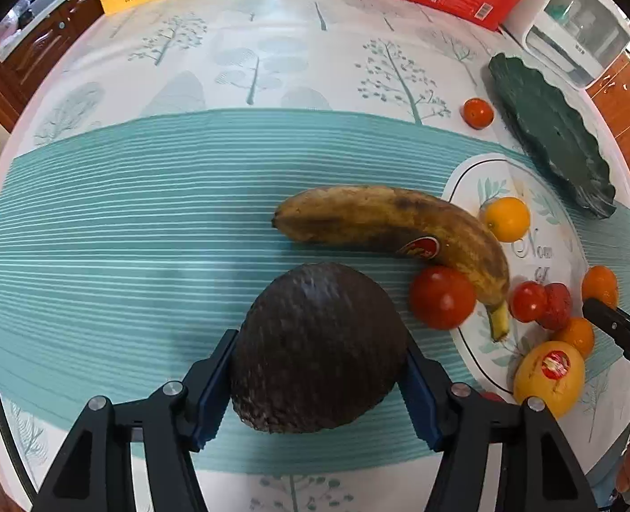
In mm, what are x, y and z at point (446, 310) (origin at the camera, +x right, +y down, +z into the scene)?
(64, 26, 122)

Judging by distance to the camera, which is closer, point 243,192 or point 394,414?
point 394,414

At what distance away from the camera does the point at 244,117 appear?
16.7 centimetres

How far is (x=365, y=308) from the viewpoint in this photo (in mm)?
80

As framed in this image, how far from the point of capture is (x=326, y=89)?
18.3 centimetres

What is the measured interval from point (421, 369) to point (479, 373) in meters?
0.10

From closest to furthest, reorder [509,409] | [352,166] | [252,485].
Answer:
[509,409]
[252,485]
[352,166]

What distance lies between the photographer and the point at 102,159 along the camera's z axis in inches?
5.85

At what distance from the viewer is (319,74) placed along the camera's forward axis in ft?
0.62

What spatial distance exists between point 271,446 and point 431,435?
9.3 cm

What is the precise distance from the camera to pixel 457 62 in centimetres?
22.7

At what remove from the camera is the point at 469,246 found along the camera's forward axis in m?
0.12

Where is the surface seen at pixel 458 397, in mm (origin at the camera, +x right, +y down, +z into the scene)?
(43, 41, 66)

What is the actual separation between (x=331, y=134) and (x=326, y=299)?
0.13 m

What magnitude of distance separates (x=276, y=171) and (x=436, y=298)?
113 millimetres

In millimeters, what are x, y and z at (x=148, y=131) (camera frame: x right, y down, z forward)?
(-119, -91, 158)

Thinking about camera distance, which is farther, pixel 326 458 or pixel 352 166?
pixel 352 166

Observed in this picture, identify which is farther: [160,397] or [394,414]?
[394,414]

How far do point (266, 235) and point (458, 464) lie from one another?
0.13 m

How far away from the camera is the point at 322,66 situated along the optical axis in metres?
0.19

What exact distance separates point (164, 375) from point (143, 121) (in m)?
0.17

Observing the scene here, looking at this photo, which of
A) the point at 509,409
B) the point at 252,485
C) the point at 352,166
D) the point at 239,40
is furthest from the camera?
the point at 239,40

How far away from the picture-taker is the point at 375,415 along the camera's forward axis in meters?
0.13
